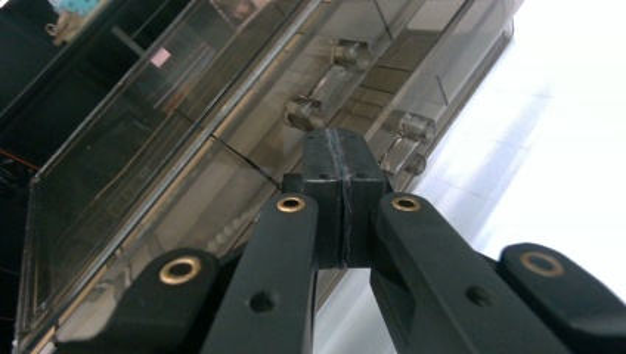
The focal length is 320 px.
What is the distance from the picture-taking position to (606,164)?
0.129m

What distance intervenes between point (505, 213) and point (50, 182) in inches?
8.99

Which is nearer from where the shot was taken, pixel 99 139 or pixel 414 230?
pixel 414 230

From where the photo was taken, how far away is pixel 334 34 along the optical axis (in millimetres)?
107

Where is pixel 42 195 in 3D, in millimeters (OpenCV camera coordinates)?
(-137, 9, 161)

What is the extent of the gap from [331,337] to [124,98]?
17.1 centimetres

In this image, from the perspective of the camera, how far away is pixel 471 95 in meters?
0.176

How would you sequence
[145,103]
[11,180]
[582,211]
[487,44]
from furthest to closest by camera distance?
[11,180] → [145,103] → [487,44] → [582,211]

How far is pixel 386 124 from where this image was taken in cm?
13.7

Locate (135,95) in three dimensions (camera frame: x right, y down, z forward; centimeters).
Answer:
(-10.4, -4.8, 18.6)

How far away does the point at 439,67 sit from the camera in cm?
14.8

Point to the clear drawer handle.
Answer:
[327,83]

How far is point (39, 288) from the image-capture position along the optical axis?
0.102 m

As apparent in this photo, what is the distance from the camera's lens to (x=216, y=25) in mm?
200

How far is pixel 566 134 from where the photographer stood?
143 mm

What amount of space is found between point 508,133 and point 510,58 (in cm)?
5.2

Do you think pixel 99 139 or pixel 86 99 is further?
pixel 86 99

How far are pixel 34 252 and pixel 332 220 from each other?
0.116 m
